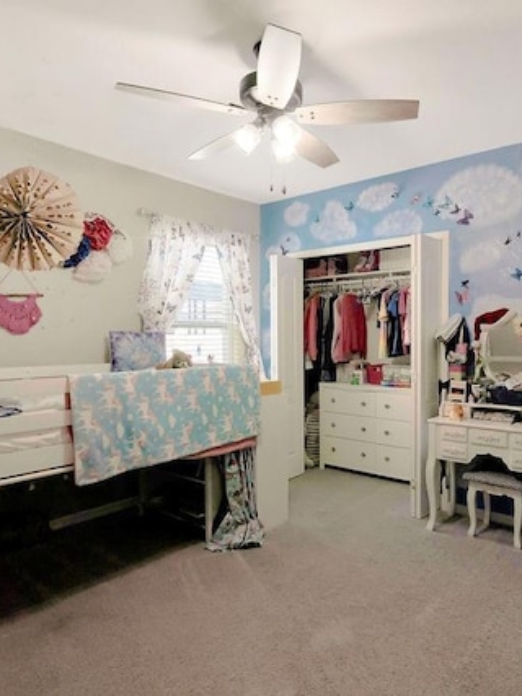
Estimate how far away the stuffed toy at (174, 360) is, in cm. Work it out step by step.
Endpoints: (157, 365), (193, 364)
Real size ≈ 21.8 cm
Size in the image = √((193 − 157)² + (365 − 364)²) = 36 px
Focal length ≈ 500 px
Depth = focal length × real size ÷ size in the image = 500 × 21.8 ÷ 36 = 302.8 cm
